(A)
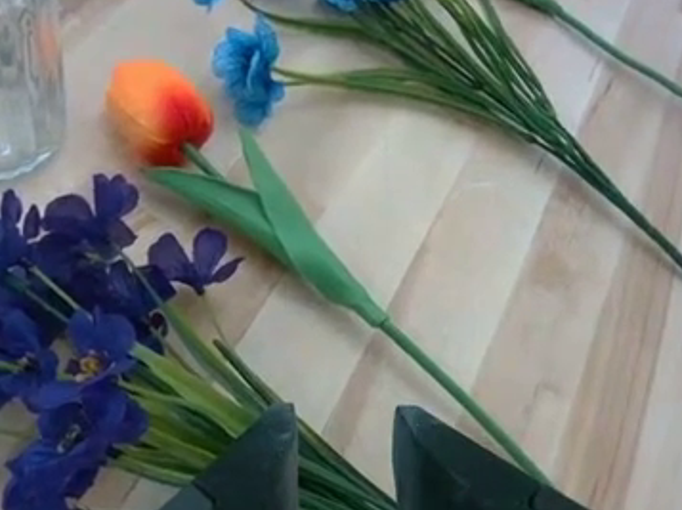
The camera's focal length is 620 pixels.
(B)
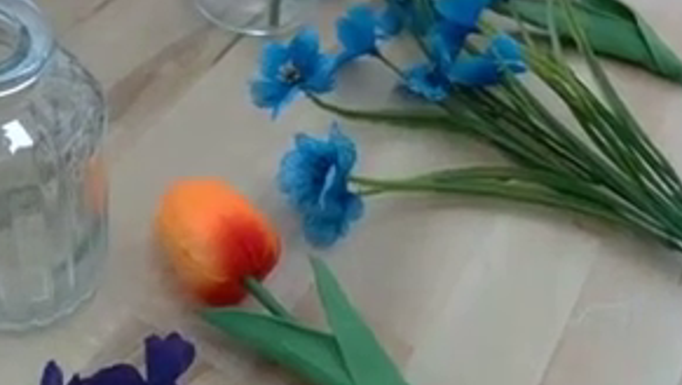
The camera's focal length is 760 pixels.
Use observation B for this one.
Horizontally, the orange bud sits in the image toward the left.
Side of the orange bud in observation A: left.
